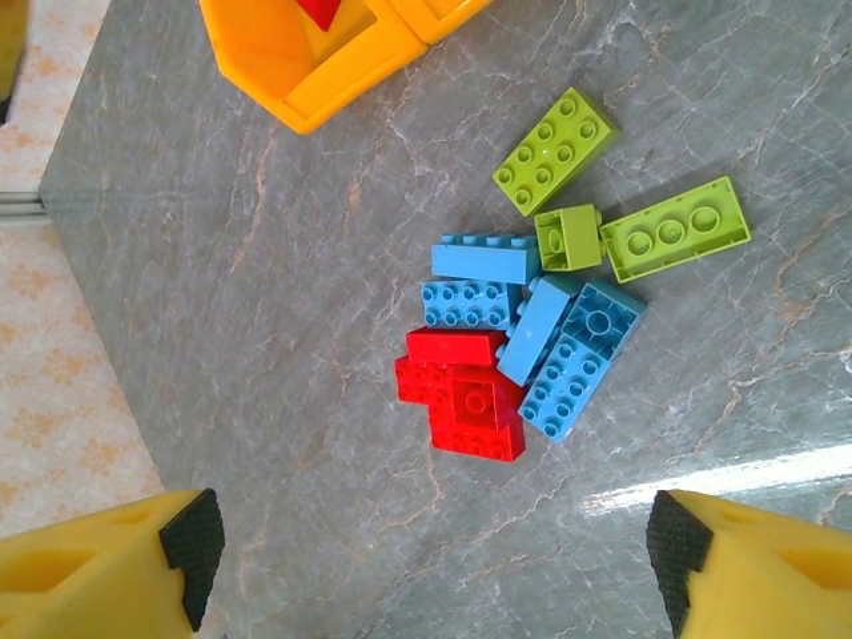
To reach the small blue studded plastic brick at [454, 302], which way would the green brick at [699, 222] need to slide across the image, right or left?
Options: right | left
left
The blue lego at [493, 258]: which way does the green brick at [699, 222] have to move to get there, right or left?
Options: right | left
left
